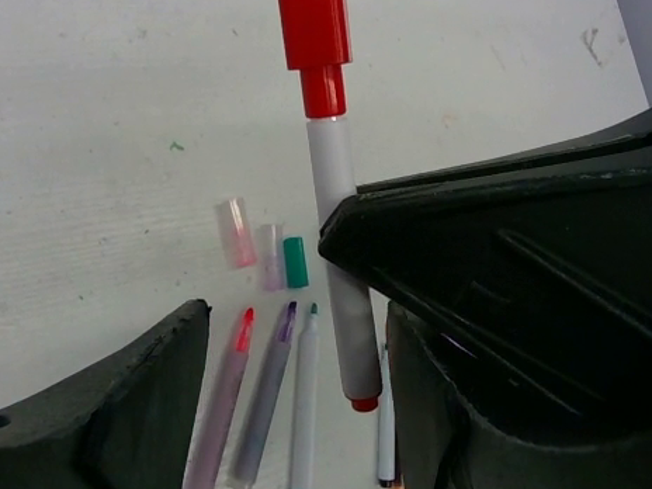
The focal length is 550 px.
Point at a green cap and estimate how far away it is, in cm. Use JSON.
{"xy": [292, 246], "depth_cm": 33.7}
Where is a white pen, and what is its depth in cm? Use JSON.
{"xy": [308, 342], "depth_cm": 33.0}
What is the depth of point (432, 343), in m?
0.112
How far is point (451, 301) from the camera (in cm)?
11.5
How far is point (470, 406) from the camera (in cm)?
8.2
